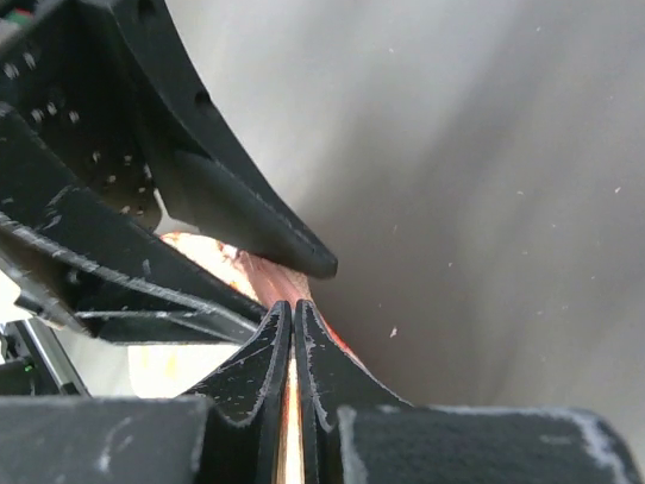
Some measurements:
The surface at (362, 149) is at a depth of 28cm.
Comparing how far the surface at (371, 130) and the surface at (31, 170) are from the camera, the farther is the surface at (371, 130).
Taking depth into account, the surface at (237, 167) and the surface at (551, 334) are 16cm apart.
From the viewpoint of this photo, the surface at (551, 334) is 22cm away.
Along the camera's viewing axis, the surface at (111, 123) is 15cm out.
